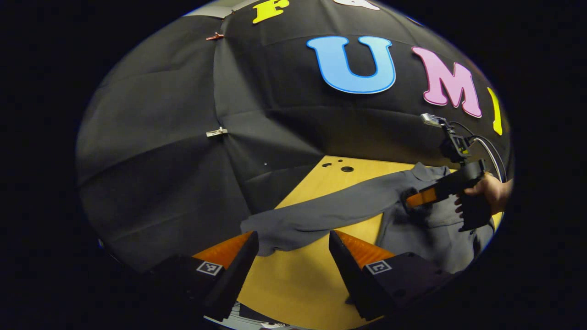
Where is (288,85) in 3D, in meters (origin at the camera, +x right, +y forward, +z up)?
(-0.019, 0.532, 0.395)

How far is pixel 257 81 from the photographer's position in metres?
0.557

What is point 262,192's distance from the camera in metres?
0.722

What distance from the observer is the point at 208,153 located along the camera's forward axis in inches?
21.02

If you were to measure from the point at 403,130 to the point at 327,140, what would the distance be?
0.350 m

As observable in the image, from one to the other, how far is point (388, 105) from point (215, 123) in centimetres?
68.9

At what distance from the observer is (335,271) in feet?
0.634

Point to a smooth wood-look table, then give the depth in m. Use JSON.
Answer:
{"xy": [298, 279], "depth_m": 0.189}

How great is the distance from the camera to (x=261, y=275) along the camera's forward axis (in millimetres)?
202

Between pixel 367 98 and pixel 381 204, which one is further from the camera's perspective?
pixel 367 98

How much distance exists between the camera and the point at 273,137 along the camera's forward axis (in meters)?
0.683

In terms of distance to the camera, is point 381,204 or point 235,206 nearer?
point 381,204

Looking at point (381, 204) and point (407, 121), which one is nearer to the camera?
point (381, 204)

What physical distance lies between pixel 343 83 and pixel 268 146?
46.2 cm

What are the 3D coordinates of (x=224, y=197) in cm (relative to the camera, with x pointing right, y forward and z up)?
(-30.8, 60.2, -15.2)

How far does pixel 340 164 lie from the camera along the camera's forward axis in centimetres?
64.3

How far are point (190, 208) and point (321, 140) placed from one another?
675 mm

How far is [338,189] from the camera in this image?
18.14 inches
